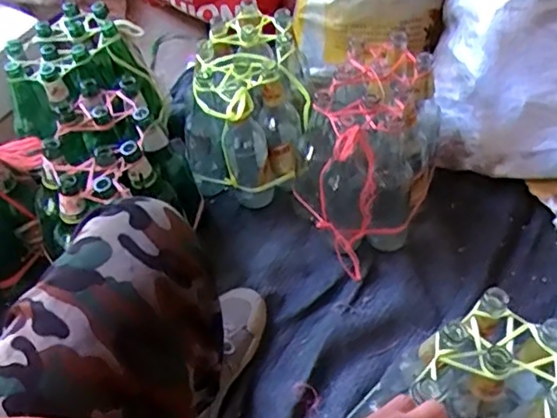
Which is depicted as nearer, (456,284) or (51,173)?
(51,173)

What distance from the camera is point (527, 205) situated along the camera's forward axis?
1.031 metres

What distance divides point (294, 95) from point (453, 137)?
0.933 feet

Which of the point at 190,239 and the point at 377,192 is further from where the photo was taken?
the point at 377,192

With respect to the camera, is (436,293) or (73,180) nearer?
(73,180)

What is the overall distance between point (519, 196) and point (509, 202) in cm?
2.3

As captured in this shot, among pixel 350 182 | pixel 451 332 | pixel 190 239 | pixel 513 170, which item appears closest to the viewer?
pixel 190 239

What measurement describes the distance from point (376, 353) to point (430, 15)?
60.0cm

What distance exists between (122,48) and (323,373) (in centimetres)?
66.3

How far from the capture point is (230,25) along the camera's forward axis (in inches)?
39.14

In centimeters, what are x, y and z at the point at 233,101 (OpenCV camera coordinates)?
(-6.4, -15.3, 84.9)

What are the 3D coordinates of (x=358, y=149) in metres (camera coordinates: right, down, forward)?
(0.118, -0.088, 0.879)

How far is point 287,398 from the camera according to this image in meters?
0.853

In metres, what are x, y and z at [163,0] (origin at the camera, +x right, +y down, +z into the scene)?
(-0.276, -0.499, 1.418)

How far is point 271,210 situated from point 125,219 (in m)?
0.635

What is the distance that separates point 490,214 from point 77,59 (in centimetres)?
75.1

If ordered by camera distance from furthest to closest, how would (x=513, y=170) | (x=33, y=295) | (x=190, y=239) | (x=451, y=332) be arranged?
(x=513, y=170) → (x=451, y=332) → (x=190, y=239) → (x=33, y=295)

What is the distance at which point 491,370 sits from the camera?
24.52 inches

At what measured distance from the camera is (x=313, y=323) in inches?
36.89

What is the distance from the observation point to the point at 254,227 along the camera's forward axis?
1.035 metres

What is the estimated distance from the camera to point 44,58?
3.306 ft

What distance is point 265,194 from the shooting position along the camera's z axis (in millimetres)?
1054

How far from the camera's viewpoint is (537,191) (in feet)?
3.379
